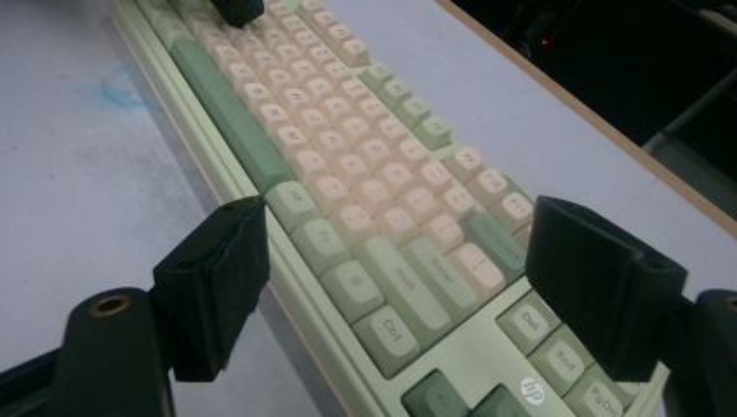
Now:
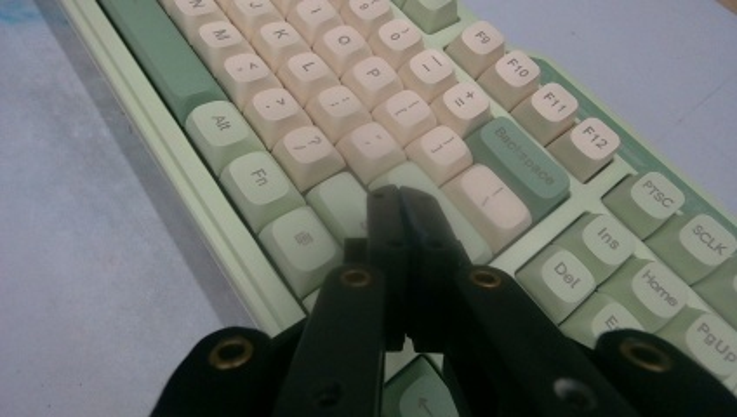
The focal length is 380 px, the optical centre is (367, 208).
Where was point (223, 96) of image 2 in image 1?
[293, 178]
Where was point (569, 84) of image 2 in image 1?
[525, 194]
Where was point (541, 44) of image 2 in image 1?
[502, 163]
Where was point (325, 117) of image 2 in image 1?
[365, 200]
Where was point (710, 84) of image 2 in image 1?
[618, 204]
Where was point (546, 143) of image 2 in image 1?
[512, 233]
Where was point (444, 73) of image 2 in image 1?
[444, 179]
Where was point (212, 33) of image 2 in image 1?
[287, 134]
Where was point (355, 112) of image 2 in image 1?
[385, 198]
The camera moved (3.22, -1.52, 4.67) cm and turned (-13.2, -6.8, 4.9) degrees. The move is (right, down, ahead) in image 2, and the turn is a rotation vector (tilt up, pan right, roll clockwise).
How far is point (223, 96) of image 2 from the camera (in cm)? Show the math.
Match in image 1: (293, 178)
Lens distortion: small
Corrected for the turn = (293, 178) rotated by (13.2, 6.8, -4.9) degrees = (331, 93)
Disparity in x = 331 - 223 = 108 px
Pixels from centre = 331 - 367 = -36 px
Depth = (focal length · move right - pixels from centre · move ahead) / disparity = (380 · 3.22 - (-36) · 4.67) / 108 = (1223.6 - (-168.12)) / 108 = 1391.72 / 108 = 12.9 cm
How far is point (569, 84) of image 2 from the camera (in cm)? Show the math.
Match in image 1: (525, 194)
Lens distortion: small
Corrected for the turn = (525, 194) rotated by (13.2, 6.8, -4.9) degrees = (583, 83)
Disparity in x = 583 - 569 = 14 px
Pixels from centre = 583 - 367 = 216 px
Depth = (focal length · move right - pixels from centre · move ahead) / disparity = (380 · 3.22 - 216 · 4.67) / 14 = (1223.6 - 1008.72) / 14 = 214.88 / 14 = 15.3 cm
